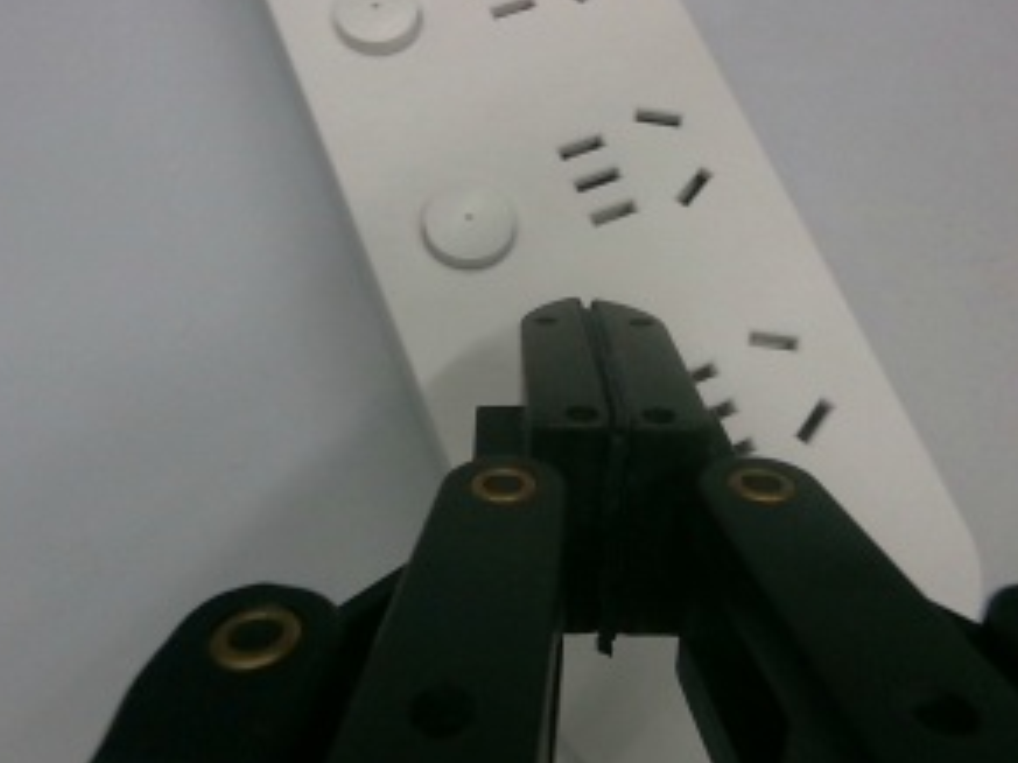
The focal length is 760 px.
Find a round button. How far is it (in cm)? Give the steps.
Pixel: (470, 222)
Edge pixels: (421, 227), (515, 227)
Size in pixels = 515 - 421 = 94 px
Real size: about 1.5 cm
Distance from the camera = focal length * real size / size in pixels = 760 * 1.5 / 94 = 12.1 cm
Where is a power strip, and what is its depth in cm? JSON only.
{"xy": [666, 194], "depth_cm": 12.2}
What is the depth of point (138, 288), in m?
0.146
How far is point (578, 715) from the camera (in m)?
0.090
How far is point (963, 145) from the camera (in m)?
0.164
